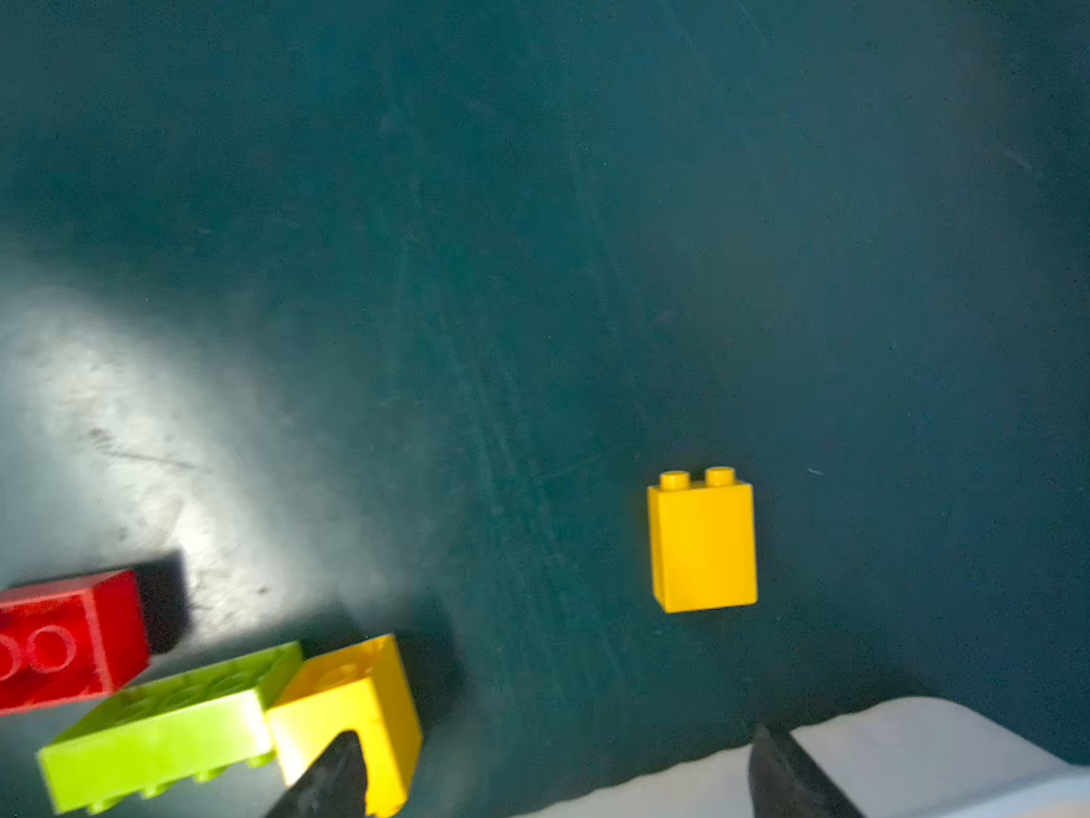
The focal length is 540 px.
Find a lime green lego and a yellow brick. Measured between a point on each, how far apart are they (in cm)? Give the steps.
Lime green lego: pixel (184, 724), depth ≈ 15.7 cm
Yellow brick: pixel (701, 513), depth ≈ 17.9 cm
Gap in the image plane ≈ 16.5 cm
Depth gap = 17.9 - 15.7 = 2.2 cm
Distance = sqrt(gap in the image plane^2 + depth gap^2) = sqrt(16.5^2 + 2.2^2) = 16.6 cm
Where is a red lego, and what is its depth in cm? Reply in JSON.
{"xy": [50, 643], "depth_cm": 16.5}
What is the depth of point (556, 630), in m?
0.19
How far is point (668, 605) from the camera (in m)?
0.18
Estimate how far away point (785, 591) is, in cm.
19.8
